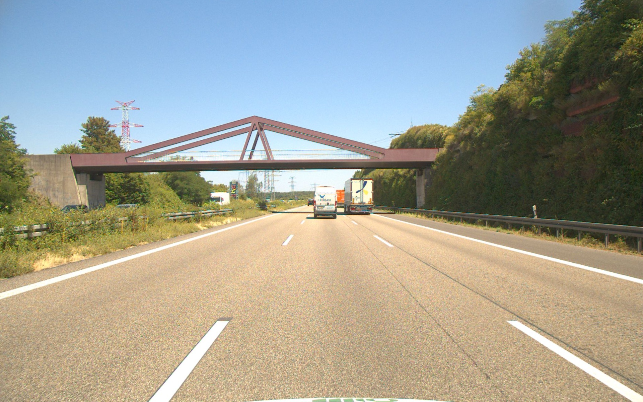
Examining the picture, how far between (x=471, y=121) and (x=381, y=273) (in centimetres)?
4136

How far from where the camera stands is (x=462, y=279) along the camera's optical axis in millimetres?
10698

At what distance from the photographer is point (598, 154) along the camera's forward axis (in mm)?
25833

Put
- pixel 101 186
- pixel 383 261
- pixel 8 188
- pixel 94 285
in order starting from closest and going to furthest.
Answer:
1. pixel 94 285
2. pixel 383 261
3. pixel 8 188
4. pixel 101 186

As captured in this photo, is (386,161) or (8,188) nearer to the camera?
(8,188)

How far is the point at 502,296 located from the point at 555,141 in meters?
24.7

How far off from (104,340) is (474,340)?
161 inches

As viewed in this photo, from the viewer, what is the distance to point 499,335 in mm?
6208

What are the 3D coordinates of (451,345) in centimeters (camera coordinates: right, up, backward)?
(135, -152, -584)

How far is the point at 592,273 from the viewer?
1172 centimetres

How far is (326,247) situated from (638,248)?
10.2 meters

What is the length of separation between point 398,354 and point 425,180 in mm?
63395

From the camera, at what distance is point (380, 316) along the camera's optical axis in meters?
7.31

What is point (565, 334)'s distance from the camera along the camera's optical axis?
6307 mm

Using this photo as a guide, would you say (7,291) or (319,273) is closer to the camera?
(7,291)

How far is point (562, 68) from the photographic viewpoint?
3149 cm

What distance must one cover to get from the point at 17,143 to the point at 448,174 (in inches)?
1831

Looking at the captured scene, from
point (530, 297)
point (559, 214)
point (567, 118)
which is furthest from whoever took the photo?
point (567, 118)

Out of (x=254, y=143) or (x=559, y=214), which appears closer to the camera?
(x=559, y=214)

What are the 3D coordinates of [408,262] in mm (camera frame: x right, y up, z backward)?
(2078, -1564, -13790)

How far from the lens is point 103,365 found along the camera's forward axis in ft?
16.7

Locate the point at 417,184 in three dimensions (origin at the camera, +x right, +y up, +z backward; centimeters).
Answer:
(1220, 175, -7291)

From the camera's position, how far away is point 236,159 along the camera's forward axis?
6690cm
